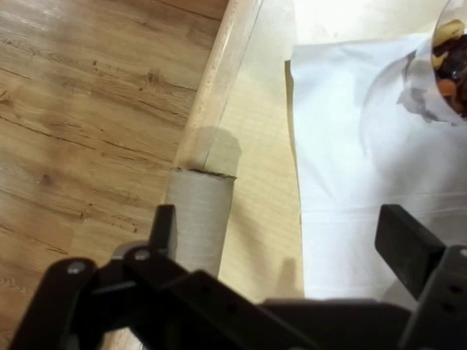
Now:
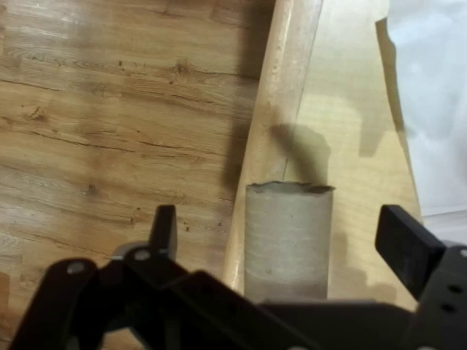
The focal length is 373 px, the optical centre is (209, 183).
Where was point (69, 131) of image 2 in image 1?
[33, 119]
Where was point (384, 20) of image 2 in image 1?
[289, 61]
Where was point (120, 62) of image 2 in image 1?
[94, 62]
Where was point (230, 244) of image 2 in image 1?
hidden
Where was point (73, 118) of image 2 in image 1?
[38, 107]
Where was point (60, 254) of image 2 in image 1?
[3, 239]
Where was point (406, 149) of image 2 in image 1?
[295, 158]
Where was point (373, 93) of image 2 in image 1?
[276, 113]
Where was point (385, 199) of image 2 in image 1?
[277, 194]
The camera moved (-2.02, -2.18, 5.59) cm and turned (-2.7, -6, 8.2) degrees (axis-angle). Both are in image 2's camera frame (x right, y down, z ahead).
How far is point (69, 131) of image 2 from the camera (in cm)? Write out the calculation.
Same point in image 1: (33, 119)
Lens distortion: small
Corrected for the turn = (33, 119) rotated by (2.7, 6, -8.2) degrees = (69, 126)
Parallax in y = 126 - 131 = -5 px, too small to triangulate
Depth ≈ 108.7 cm
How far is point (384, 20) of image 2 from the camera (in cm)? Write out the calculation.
Same point in image 1: (289, 61)
Lens distortion: small
Corrected for the turn = (289, 61) rotated by (2.7, 6, -8.2) degrees = (312, 24)
Parallax in x = 312 - 384 = -72 px
Pixels from centre = 312 - 209 = 103 px
Depth = (focal length * move right - pixels from centre * move ahead) / parallax = (373 * (-2.02) - 103 * 5.59) / (-72) = (-753.46 - 575.77) / (-72) = -1329.23 / (-72) = 18.5 cm
